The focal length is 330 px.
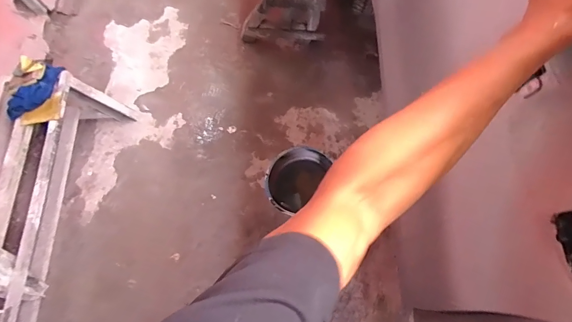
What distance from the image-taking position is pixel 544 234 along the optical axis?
0.303 m

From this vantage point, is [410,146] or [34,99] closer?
[410,146]

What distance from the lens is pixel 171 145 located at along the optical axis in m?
1.586

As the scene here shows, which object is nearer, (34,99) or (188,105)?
(34,99)

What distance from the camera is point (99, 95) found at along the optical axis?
146.6 cm

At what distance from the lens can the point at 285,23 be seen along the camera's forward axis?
5.246 feet

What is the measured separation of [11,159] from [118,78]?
0.620 m

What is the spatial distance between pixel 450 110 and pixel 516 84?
64mm

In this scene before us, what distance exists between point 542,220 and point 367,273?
1.076 m

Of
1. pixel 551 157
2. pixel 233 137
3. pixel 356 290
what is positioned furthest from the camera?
pixel 233 137

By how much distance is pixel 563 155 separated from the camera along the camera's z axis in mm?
293

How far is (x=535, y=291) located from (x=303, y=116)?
1.302 m

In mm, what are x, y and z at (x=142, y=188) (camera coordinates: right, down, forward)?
(-677, 131, 1585)

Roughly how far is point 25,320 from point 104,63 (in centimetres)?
121.4

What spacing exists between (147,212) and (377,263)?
1.114 metres

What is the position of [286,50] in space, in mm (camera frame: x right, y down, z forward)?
(5, -581, 1717)

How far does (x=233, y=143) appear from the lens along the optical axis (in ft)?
5.105

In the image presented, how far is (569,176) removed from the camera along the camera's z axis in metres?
0.286

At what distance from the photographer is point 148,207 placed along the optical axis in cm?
163.2

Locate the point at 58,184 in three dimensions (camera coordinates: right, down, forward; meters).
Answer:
(-1.047, 0.107, 1.555)

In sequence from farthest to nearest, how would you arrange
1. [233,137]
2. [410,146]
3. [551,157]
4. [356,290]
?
[233,137] → [356,290] → [551,157] → [410,146]

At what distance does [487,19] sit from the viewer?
44.8 centimetres

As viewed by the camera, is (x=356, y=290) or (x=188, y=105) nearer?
(x=356, y=290)
